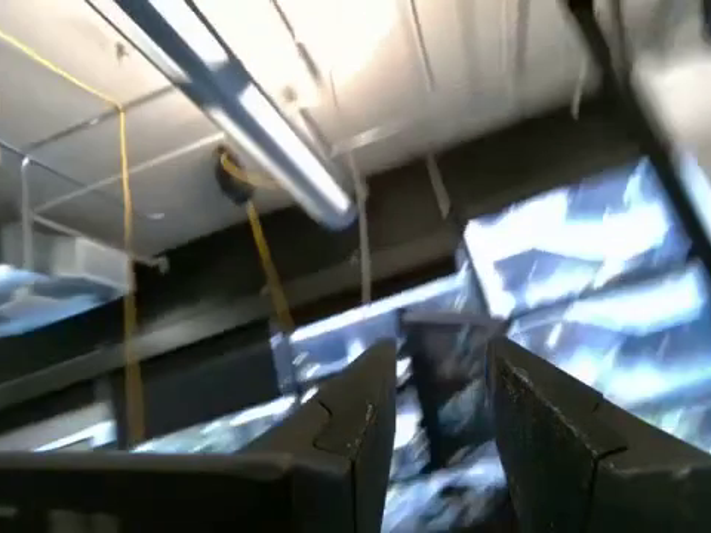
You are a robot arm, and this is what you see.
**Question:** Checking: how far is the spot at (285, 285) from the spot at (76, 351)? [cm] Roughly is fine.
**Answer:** 181 cm

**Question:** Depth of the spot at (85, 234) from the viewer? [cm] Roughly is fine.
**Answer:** 374 cm

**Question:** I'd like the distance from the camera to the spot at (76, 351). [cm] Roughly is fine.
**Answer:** 409 cm

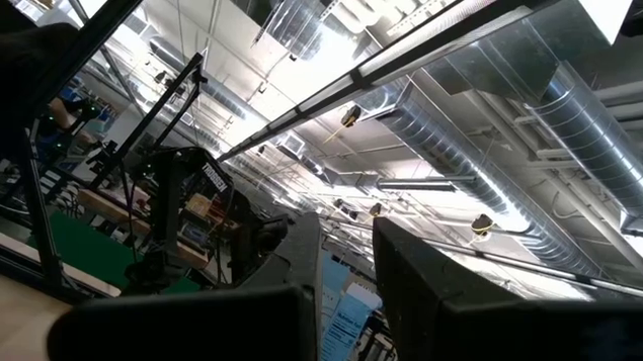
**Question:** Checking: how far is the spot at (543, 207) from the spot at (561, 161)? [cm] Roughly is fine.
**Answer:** 88 cm

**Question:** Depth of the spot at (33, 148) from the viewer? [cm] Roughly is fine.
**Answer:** 60 cm

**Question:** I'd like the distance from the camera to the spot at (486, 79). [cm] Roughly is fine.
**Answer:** 218 cm

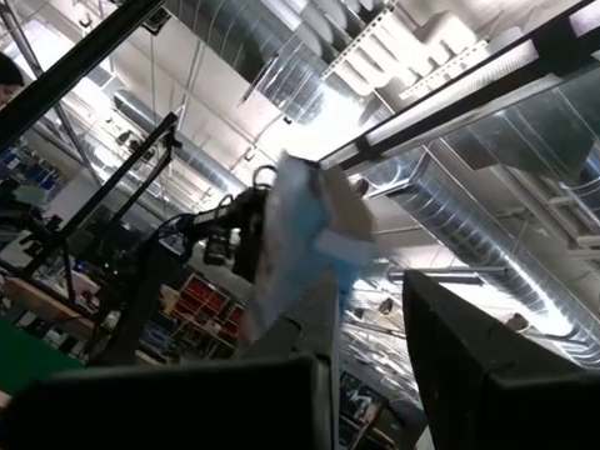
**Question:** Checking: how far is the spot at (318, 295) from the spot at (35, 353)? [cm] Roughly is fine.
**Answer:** 185 cm

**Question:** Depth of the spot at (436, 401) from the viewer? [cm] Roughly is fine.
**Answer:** 8 cm

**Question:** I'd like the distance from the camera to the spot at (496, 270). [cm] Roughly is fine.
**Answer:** 342 cm

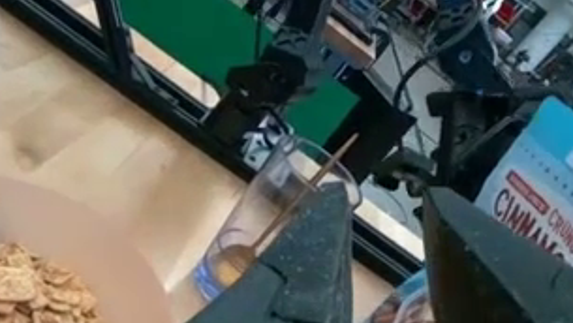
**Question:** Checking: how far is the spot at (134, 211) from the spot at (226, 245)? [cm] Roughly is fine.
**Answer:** 10 cm

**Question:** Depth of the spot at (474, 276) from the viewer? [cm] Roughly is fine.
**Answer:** 8 cm

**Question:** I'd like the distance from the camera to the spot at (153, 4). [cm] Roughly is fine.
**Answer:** 174 cm

